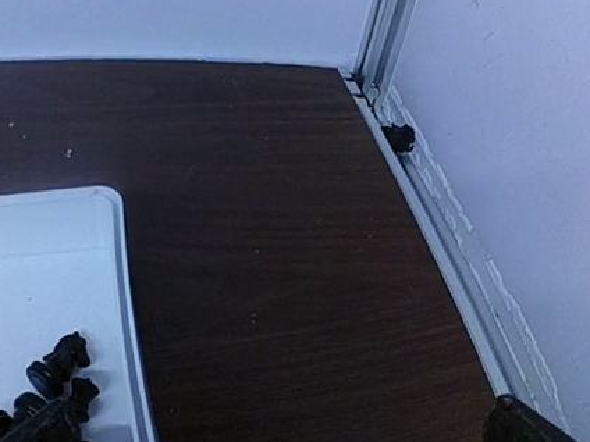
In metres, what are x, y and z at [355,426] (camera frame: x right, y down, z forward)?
(0.027, 0.091, 0.194)

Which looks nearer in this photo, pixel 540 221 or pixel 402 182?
pixel 540 221

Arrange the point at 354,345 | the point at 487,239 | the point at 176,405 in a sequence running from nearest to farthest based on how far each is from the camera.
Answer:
the point at 176,405 → the point at 354,345 → the point at 487,239

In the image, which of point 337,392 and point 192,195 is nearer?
point 337,392

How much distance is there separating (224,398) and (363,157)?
0.666 feet

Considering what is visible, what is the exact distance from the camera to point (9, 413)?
0.16m

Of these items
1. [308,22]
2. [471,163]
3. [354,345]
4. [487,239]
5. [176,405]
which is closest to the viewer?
[176,405]

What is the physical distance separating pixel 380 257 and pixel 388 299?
0.097 feet

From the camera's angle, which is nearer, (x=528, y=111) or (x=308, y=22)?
(x=528, y=111)

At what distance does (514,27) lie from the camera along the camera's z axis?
0.28m

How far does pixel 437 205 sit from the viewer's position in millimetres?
363

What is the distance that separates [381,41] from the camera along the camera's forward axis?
0.43m

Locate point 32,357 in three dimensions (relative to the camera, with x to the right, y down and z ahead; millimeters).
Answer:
(-113, 62, 178)

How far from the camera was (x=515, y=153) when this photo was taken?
0.29m

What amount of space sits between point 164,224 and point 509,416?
20.8 cm

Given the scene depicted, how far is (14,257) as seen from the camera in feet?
0.68

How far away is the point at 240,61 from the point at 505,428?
1.222ft

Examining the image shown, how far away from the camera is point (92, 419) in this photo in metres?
0.17

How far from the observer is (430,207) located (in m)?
0.36

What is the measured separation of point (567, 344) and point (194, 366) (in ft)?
0.67

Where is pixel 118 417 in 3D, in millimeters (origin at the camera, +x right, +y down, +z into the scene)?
(-69, 80, 169)

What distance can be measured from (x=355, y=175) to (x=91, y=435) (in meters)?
0.23

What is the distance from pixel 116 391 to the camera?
0.18m
